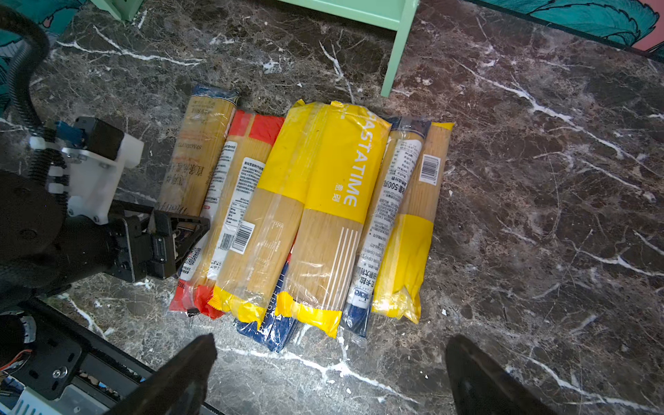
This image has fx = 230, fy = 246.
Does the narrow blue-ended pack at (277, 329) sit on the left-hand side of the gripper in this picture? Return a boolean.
true
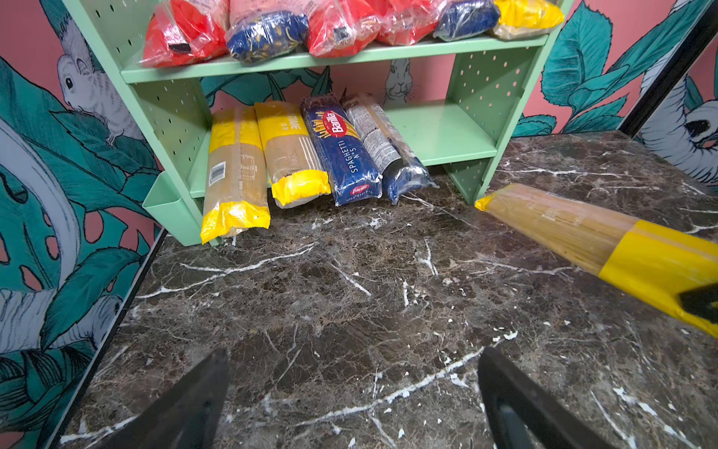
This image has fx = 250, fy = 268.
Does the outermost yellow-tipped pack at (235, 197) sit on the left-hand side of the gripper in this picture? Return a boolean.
true
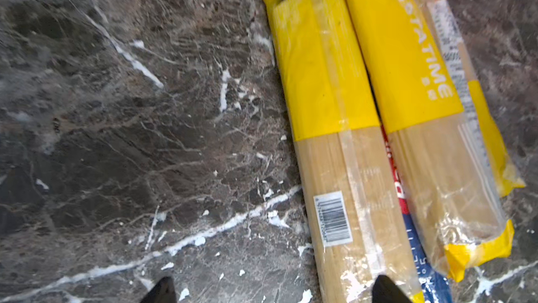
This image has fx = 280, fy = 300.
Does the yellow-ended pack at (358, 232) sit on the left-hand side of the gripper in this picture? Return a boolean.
false
